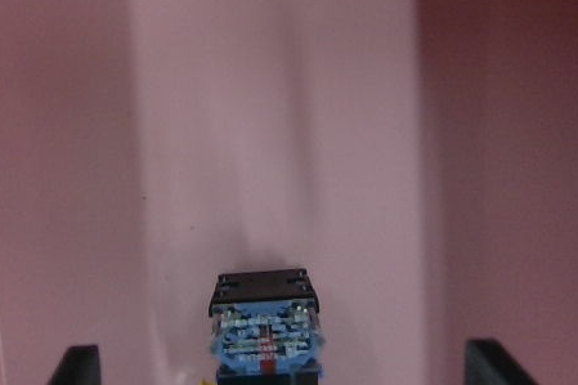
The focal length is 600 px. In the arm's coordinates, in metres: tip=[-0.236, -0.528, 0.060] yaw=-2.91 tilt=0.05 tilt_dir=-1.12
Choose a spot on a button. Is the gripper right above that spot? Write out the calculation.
Button: at (264, 347)
Spot straight below the gripper: (274, 321)
Error right in the image ≈ -0.003 m
Error up in the image ≈ -0.008 m
Image right, in the arm's axes = (cos(yaw), sin(yaw)) = (cos(-2.91), sin(-2.91)) = (-0.973, -0.230)
Image up, in the arm's axes = (-sin(yaw), cos(yaw)) = (0.230, -0.973)
Move = error right × image right + error up × image up = -0.003 × (-0.973, -0.230) + (-0.008) × (0.230, -0.973) = (0.001, 0.008) m
Goal = tip + move = (-0.236, -0.528) + (0.001, 0.008) = (-0.235, -0.520) m
Distance to move = √(0.001² + 0.008²) = 0.008 m
Lined up (within 0.02 m)? 0.008 < 0.02, so yes
